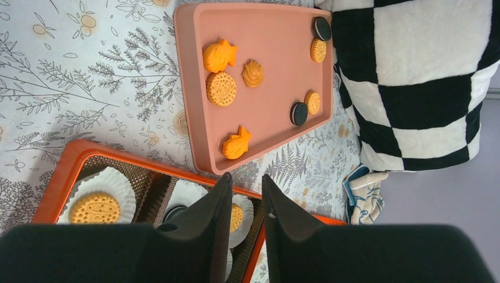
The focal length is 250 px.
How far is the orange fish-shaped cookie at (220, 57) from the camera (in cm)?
31.7
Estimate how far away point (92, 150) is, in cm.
23.2
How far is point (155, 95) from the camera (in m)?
0.316
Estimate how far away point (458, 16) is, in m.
0.389
